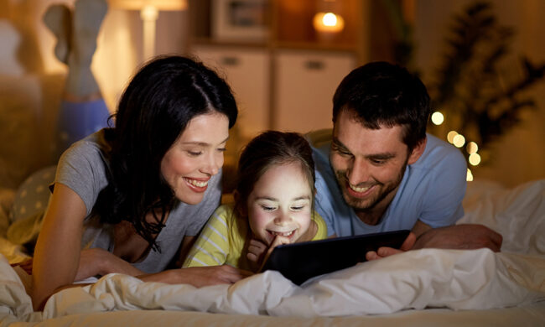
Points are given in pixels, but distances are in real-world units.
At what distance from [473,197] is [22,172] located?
1791 mm

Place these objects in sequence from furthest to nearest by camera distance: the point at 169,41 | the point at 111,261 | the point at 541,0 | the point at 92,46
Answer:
the point at 169,41 > the point at 541,0 > the point at 92,46 > the point at 111,261

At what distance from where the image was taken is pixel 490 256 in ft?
3.83

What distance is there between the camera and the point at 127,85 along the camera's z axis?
4.37ft

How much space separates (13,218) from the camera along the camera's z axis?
1908mm

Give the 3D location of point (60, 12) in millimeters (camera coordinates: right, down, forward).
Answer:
(-884, -632, 2494)

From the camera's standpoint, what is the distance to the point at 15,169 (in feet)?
7.98

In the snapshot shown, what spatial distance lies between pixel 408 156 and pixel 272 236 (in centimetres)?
39

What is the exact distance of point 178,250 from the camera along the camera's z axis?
1550 mm

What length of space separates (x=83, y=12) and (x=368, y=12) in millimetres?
2115

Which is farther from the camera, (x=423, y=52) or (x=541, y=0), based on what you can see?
(x=423, y=52)

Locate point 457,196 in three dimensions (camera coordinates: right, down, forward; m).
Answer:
(0.50, 0.09, 1.62)

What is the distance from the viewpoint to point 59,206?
1246mm

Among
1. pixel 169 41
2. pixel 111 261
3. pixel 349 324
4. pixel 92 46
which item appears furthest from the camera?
pixel 169 41

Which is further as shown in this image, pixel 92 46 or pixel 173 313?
pixel 92 46

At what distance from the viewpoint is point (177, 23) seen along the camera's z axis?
3.99 m

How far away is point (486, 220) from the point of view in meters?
1.88

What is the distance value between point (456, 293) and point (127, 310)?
2.06 feet

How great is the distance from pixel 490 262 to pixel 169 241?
77 cm

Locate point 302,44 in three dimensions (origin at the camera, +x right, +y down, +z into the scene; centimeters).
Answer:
(20, -79, 397)

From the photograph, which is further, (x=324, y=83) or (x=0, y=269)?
(x=324, y=83)

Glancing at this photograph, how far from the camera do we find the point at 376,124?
4.49 feet

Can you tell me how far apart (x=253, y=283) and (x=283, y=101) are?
9.69ft
